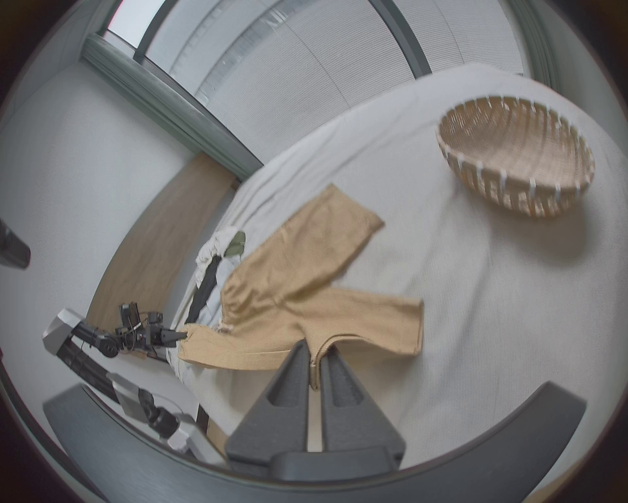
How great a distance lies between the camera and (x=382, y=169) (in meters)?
0.362

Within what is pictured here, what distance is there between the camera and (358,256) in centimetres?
28.7

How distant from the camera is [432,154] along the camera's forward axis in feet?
0.939

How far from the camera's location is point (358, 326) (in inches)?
7.54

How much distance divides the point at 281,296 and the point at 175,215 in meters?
1.085

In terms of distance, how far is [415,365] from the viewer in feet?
0.501

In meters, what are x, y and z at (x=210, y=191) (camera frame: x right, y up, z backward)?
(-0.802, 0.474, -1.154)

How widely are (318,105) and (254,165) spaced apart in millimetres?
698

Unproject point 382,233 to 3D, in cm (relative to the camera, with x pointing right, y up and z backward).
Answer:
(11.9, 3.1, -27.7)

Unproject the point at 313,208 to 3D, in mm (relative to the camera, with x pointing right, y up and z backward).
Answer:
(0, 115, -436)

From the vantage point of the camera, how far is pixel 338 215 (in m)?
0.370

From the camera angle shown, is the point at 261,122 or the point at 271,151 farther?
the point at 271,151

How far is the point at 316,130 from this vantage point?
38.37 inches

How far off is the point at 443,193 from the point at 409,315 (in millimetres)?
214

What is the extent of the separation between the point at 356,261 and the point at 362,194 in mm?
168

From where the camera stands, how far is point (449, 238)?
19.7 centimetres

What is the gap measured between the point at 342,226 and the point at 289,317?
205 mm

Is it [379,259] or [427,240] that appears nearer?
[427,240]

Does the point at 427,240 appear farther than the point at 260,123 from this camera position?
No

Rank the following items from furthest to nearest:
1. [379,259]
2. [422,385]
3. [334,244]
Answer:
[334,244] > [379,259] > [422,385]

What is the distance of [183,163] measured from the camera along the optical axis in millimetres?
1073

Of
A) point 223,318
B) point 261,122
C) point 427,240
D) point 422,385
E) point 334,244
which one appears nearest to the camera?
point 422,385

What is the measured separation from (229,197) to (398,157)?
136.4cm
